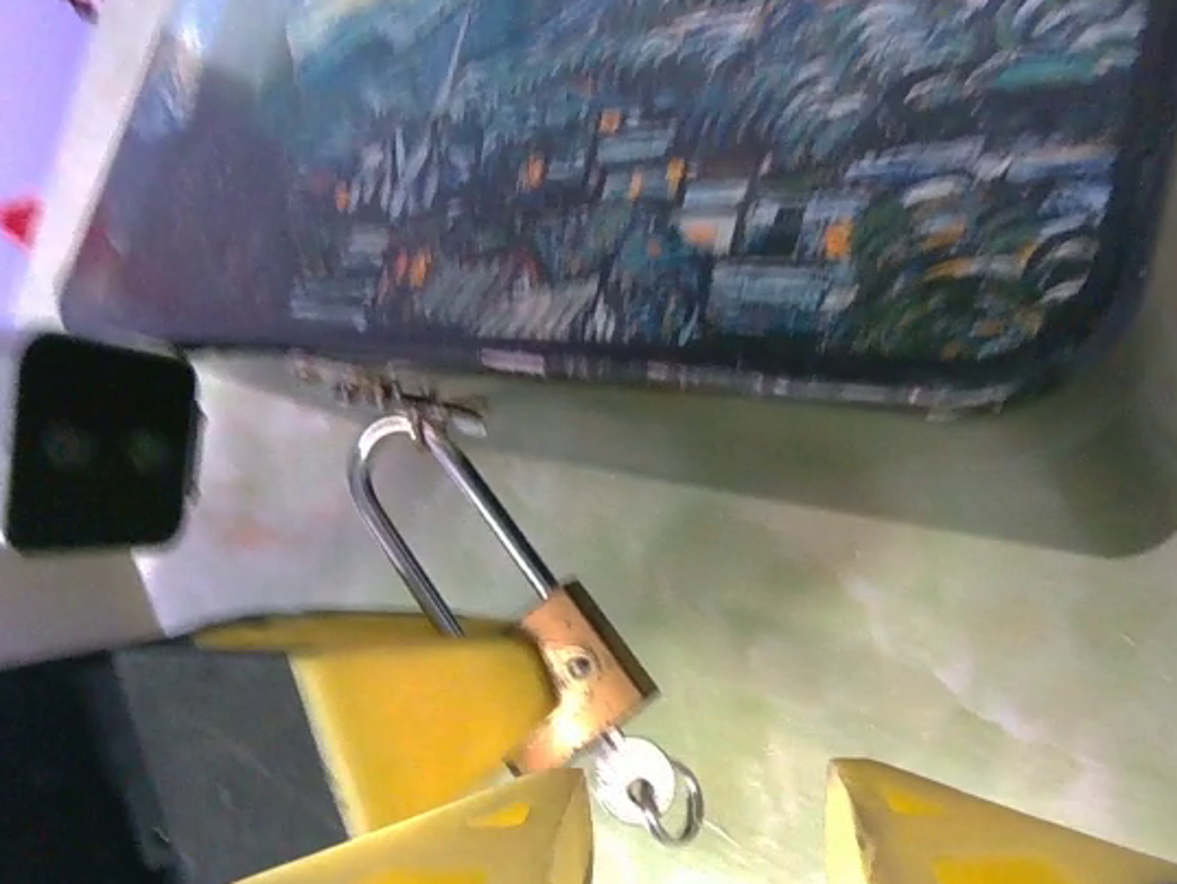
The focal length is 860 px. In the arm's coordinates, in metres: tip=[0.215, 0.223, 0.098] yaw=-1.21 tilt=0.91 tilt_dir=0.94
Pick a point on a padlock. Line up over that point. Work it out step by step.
Padlock: at (604, 683)
Going straight down, the gripper lands at: (969, 764)
Error right in the picture ~ -0.044 m
Error up in the picture ~ 0.017 m
Picture right, in the arm's axes = (cos(yaw), sin(yaw)) = (cos(-1.21), sin(-1.21)) = (0.353, -0.936)
Picture up, in the arm's axes = (-sin(yaw), cos(yaw)) = (0.936, 0.353)
Move = error right * picture right + error up * picture up = -0.044 * (0.353, -0.936) + 0.017 * (0.936, 0.353) = (0.000, 0.047) m
Goal = tip + move = (0.215, 0.223) + (0.000, 0.047) = (0.215, 0.270) m
Length of the move = sqrt(0.000**2 + 0.047**2) = 0.047 m
Lined up before moving (within 0.02 m)? 0.047 >= 0.02, so no
